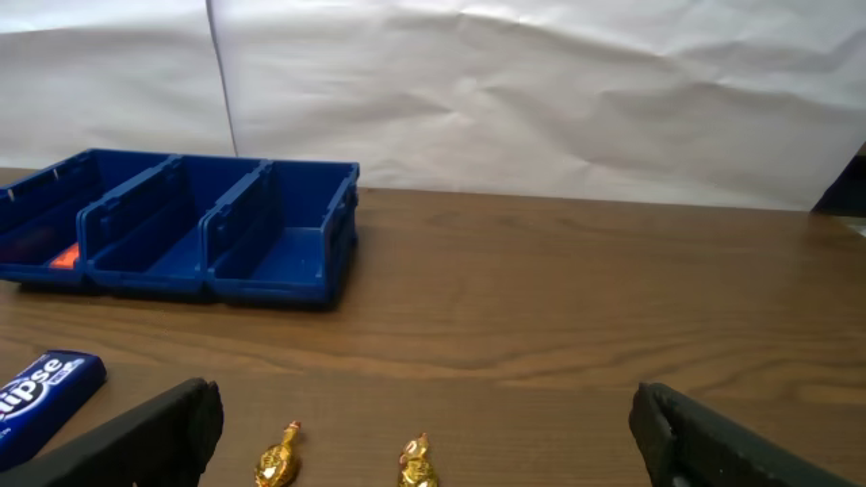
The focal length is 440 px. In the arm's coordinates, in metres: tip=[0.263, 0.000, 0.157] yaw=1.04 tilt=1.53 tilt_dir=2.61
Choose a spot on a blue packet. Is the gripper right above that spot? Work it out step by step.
Blue packet: pixel (49, 386)
Going straight down, the gripper lands: below the picture
Offset right in the picture ≈ -0.231 m
Offset up in the picture ≈ 0.114 m
Picture right, in the arm's axes = (cos(yaw), sin(yaw)) = (cos(1.04), sin(1.04)) = (0.506, 0.862)
Picture up, in the arm's axes = (-sin(yaw), cos(yaw)) = (-0.862, 0.506)
Move = offset right × picture right + offset up × picture up = -0.231 × (0.506, 0.862) + 0.114 × (-0.862, 0.506) = (-0.215, -0.141) m
New position = tip + move = (0.263, 0.000) + (-0.215, -0.141) = (0.048, -0.141) m
Length of the move = √((-0.215)² + (-0.141)²) = 0.257 m
Lined up (within 0.02 m)? 0.257 ≥ 0.02, so no
